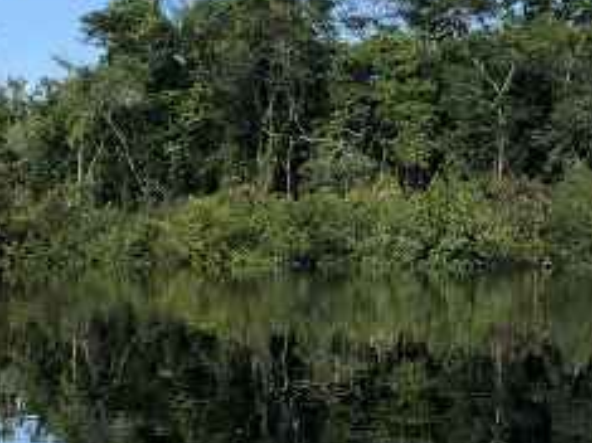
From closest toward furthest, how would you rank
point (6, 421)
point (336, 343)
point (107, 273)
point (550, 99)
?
point (6, 421) < point (336, 343) < point (107, 273) < point (550, 99)

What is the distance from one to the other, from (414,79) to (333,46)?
3.57 metres

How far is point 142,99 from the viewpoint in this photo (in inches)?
2199

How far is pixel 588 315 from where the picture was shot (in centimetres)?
2858

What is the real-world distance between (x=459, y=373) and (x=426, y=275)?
2900cm

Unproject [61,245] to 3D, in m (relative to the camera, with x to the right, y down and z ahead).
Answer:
(-7.82, 0.82, 49.45)

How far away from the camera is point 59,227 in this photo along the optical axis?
1981 inches

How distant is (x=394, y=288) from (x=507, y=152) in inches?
737

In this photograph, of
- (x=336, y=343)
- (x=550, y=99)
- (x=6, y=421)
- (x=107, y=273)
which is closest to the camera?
(x=6, y=421)

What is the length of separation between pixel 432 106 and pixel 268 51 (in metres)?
6.66

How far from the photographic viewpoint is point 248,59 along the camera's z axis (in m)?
55.1

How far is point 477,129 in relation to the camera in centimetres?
5592

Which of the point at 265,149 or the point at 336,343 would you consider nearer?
the point at 336,343

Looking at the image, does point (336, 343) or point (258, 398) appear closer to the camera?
point (258, 398)

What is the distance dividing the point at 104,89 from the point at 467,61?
14266mm

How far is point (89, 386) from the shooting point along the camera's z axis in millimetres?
17677

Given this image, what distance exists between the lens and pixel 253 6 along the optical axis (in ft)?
179

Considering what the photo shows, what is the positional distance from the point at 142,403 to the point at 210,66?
41.6 m

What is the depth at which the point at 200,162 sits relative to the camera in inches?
2275

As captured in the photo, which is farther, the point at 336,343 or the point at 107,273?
the point at 107,273

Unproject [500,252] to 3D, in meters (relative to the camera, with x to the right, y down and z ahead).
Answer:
(7.11, 1.09, 49.30)

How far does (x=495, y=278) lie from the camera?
46.1 metres

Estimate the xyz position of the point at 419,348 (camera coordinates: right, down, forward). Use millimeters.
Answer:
(1898, 1957, 21846)
